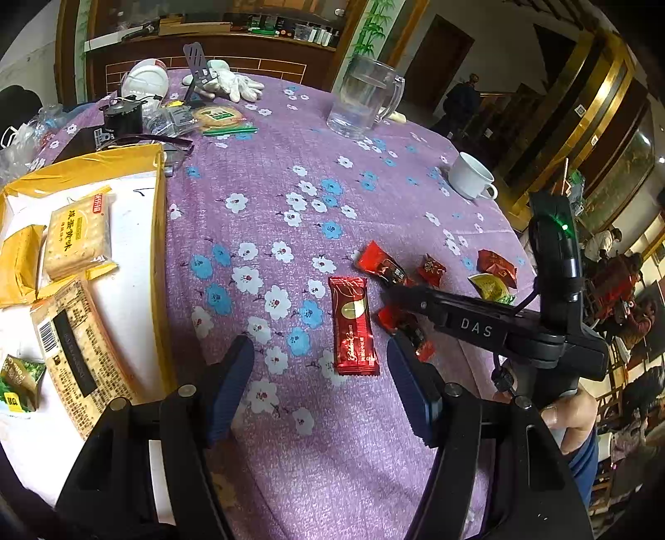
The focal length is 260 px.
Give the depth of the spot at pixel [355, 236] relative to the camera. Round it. ~26 cm
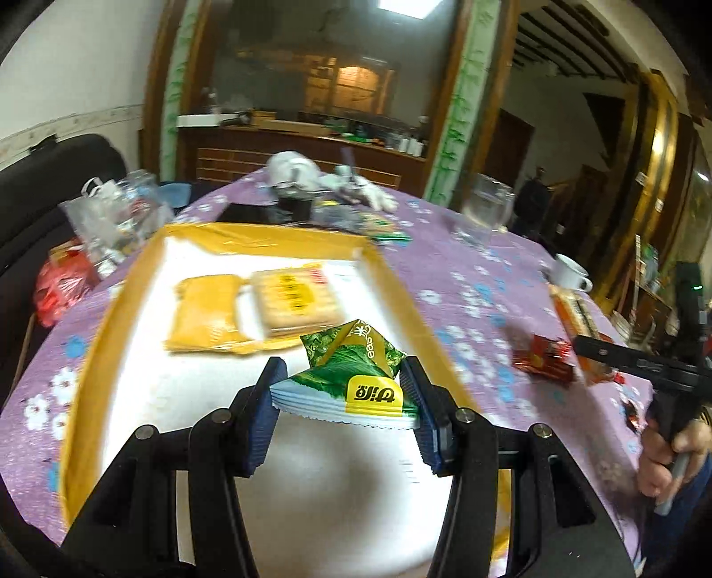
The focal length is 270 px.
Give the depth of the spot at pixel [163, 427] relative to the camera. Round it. ~13 cm
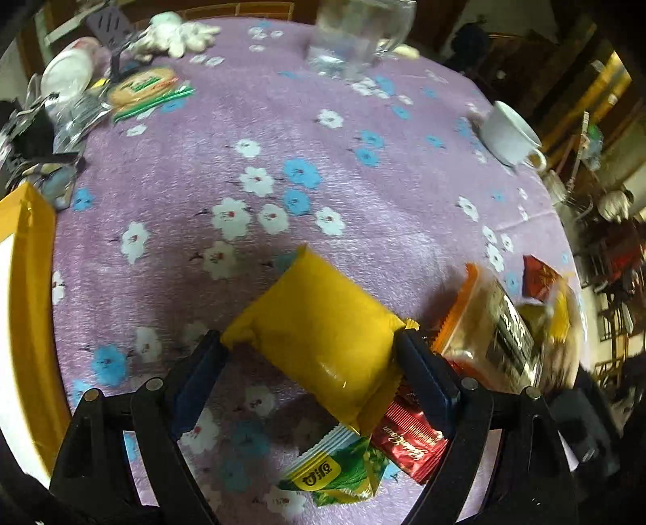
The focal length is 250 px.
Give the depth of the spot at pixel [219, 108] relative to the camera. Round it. ~18 cm
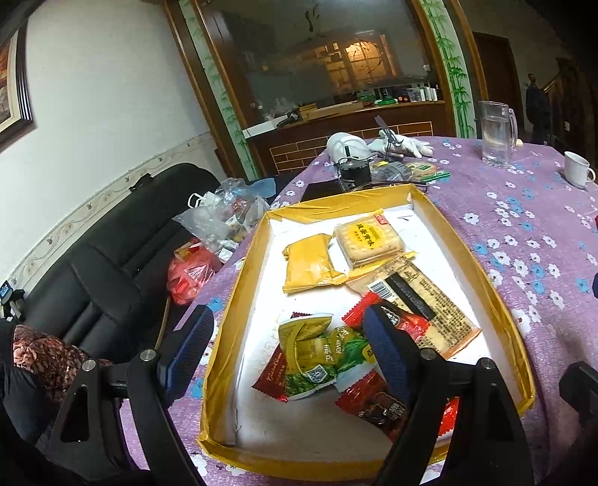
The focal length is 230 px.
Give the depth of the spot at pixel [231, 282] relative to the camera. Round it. ~30 cm
